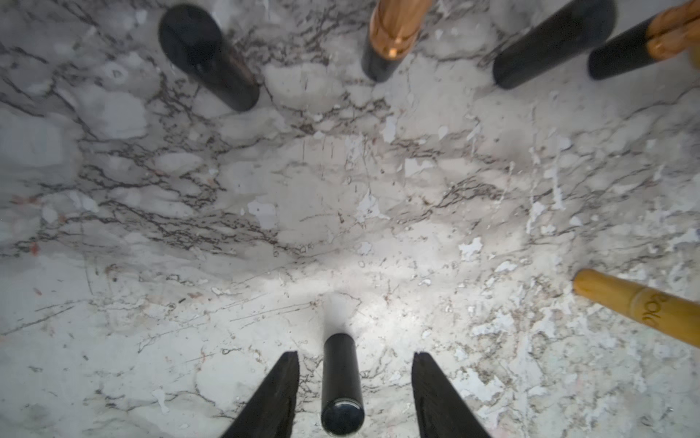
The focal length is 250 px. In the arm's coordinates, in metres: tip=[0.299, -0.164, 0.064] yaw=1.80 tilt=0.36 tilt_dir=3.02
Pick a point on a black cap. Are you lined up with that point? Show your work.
Black cap: pixel (342, 379)
Where the gripper would land: (342, 300)
Error right in the image: about -0.002 m
Error up in the image: about -0.023 m
Image right, in the arm's axes = (cos(yaw), sin(yaw)) = (cos(1.80), sin(1.80)) = (-0.227, 0.974)
Image up, in the arm's axes = (-sin(yaw), cos(yaw)) = (-0.974, -0.227)
Move = error right * image right + error up * image up = -0.002 * (-0.227, 0.974) + (-0.023) * (-0.974, -0.227) = (0.023, 0.003) m
Goal = tip + move = (0.299, -0.164) + (0.023, 0.003) = (0.322, -0.161) m
Distance to move = sqrt(0.023^2 + 0.003^2) = 0.023 m
Lined up (within 0.02 m)? 0.023 >= 0.02, so no
